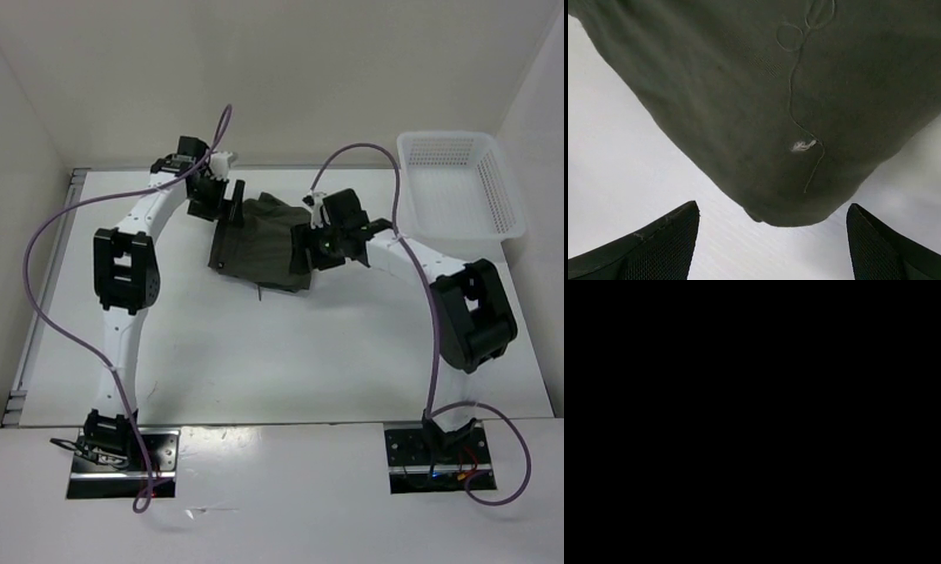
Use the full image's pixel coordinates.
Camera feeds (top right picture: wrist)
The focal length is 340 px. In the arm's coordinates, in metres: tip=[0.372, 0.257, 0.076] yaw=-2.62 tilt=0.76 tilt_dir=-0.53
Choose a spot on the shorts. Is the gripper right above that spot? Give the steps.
Shorts: pixel (795, 91)
Going straight down, the gripper lands at: (782, 201)
Error right in the image ~ 0.009 m
Error up in the image ~ 0.051 m
Image right, in the arm's axes = (cos(yaw), sin(yaw)) = (cos(-2.62), sin(-2.62)) = (-0.867, -0.498)
Image up, in the arm's axes = (-sin(yaw), cos(yaw)) = (0.498, -0.867)
Move = error right * image right + error up * image up = 0.009 * (-0.867, -0.498) + 0.051 * (0.498, -0.867) = (0.018, -0.049) m
Goal = tip + move = (0.372, 0.257) + (0.018, -0.049) = (0.390, 0.208) m
Length of the move = sqrt(0.018**2 + (-0.049)**2) = 0.052 m
Lined up (within 0.02 m)? 0.052 >= 0.02, so no
